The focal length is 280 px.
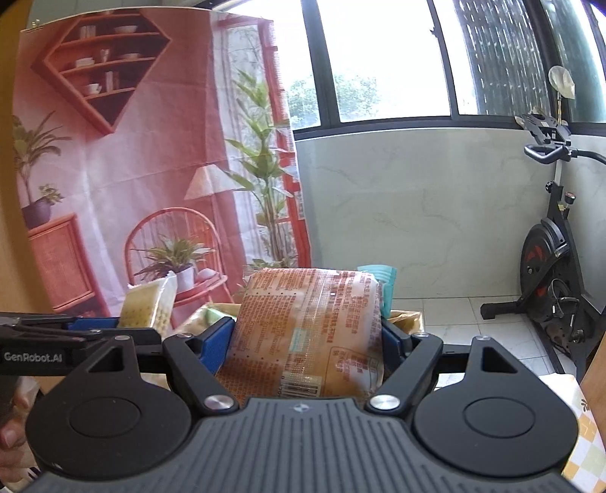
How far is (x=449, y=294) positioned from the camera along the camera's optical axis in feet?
5.54

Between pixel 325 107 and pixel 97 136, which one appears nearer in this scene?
pixel 97 136

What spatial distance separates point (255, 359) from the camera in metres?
0.11

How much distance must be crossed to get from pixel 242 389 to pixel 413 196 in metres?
1.67

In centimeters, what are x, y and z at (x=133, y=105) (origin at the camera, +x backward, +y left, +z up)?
(-88.6, 67.8, 58.1)

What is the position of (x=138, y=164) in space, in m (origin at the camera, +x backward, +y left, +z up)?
(-0.955, 0.650, 0.338)

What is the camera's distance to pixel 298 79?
5.438 feet

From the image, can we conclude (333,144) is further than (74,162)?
Yes

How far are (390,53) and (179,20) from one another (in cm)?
127.7

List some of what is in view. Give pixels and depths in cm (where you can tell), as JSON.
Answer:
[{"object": "cracker pack", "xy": [148, 303]}, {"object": "bike", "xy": [548, 247]}, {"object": "bread pack", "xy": [311, 330], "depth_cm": 11.3}, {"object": "teal wrapper", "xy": [384, 280]}]

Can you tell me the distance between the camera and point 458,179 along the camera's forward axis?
4.738 feet

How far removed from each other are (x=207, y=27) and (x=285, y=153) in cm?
81.9

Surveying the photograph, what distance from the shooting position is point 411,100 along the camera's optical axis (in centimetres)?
150.4

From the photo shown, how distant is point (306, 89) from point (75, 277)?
66.96 inches

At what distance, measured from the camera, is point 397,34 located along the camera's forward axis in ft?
4.48

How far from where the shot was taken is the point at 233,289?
1.31 meters

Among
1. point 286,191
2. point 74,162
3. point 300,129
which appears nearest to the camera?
point 74,162

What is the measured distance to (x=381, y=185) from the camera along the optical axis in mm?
1616
